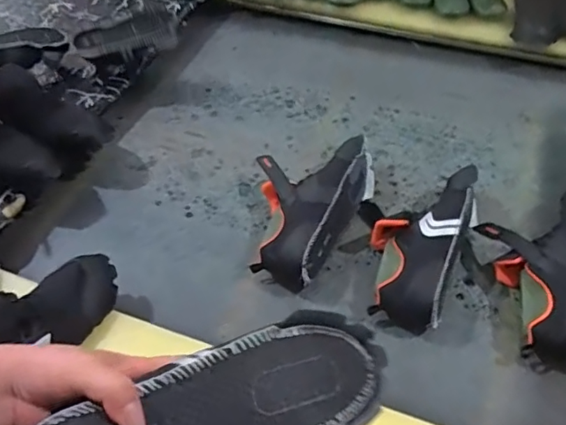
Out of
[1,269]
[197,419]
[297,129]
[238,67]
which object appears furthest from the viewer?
[238,67]

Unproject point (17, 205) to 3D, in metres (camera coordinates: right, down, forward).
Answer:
(-0.402, -0.010, 0.830)

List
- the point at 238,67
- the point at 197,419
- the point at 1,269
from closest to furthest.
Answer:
the point at 197,419, the point at 1,269, the point at 238,67

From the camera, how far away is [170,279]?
0.794 meters

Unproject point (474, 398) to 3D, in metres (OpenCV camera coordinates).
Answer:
(0.236, 0.228, 0.649)

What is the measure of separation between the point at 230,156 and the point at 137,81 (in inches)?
9.86

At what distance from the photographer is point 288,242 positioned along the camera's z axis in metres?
0.734

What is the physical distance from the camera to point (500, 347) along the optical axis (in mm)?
687

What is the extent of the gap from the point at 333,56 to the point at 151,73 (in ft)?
1.219

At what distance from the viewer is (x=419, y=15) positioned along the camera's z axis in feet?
3.495

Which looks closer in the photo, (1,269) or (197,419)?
(197,419)

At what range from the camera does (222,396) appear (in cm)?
38.9

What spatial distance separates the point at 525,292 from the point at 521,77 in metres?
0.499

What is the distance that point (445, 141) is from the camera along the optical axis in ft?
3.028

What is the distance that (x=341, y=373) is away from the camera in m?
0.428

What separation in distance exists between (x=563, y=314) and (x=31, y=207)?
2.627 ft

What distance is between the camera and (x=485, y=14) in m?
1.058

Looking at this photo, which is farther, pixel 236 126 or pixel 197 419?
pixel 236 126

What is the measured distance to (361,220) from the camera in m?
0.855

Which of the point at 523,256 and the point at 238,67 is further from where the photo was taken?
the point at 238,67

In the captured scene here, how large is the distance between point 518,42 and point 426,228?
0.518 meters

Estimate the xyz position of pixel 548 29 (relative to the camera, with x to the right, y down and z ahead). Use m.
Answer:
(0.507, -0.349, 1.002)

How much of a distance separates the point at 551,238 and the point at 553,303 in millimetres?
103
